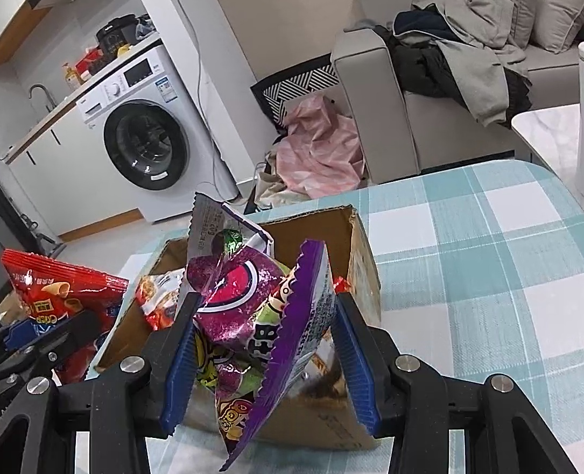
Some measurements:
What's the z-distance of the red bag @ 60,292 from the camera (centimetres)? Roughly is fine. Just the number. 17
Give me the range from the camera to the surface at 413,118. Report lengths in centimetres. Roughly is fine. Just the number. 122
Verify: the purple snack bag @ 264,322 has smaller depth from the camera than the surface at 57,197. Yes
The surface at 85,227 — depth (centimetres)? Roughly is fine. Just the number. 242
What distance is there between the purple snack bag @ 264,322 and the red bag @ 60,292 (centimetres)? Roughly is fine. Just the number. 15
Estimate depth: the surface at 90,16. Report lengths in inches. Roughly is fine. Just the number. 76
